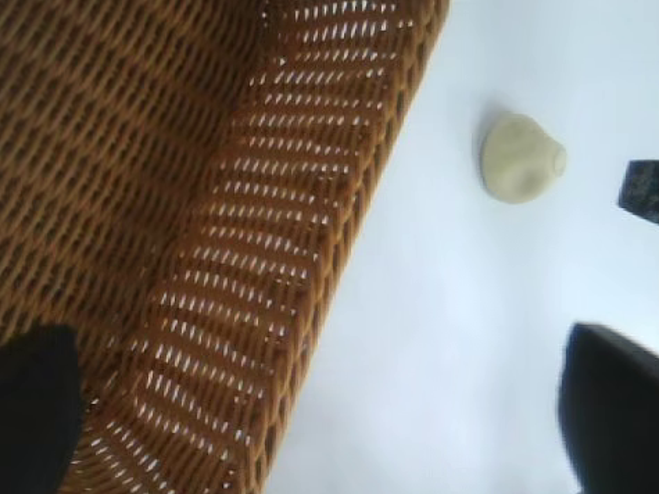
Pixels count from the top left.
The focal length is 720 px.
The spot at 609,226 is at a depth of 60 centimetres.
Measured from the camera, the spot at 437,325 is 47 centimetres away.
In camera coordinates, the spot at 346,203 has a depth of 27 centimetres.
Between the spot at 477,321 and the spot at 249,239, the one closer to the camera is the spot at 249,239.
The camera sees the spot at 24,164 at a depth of 27 centimetres.
